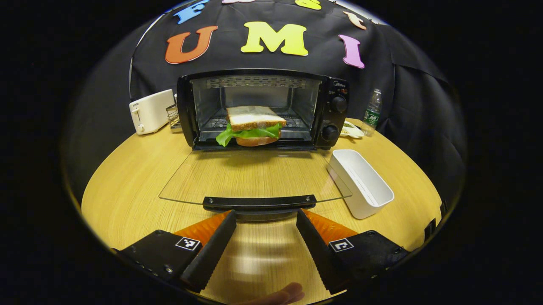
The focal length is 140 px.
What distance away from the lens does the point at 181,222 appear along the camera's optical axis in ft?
0.429

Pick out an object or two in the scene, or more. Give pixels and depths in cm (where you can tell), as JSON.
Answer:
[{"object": "wooden table", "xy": [140, 169]}, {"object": "sandwich", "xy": [252, 125], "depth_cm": 22.4}, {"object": "open oven", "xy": [335, 114], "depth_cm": 22.9}]

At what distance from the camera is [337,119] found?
23.6 cm

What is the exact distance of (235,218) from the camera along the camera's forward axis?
13.4 centimetres

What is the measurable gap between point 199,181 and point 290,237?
17.1 centimetres

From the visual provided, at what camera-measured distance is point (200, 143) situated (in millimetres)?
264

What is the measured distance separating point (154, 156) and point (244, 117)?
0.258 metres

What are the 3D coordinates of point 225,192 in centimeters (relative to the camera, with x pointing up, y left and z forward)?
(-6.3, 6.7, 19.2)

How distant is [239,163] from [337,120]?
0.709ft

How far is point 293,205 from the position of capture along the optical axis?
14.3 centimetres

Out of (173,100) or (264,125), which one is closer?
(264,125)

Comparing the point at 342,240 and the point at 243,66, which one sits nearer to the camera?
the point at 342,240

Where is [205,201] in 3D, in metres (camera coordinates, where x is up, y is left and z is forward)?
(-0.060, 0.074, 0.138)

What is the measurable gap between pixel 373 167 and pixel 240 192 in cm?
29.9

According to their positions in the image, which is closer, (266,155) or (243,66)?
(266,155)

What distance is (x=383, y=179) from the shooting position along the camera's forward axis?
21.6 centimetres

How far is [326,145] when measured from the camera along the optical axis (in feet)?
0.919

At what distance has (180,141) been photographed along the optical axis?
31.4 cm
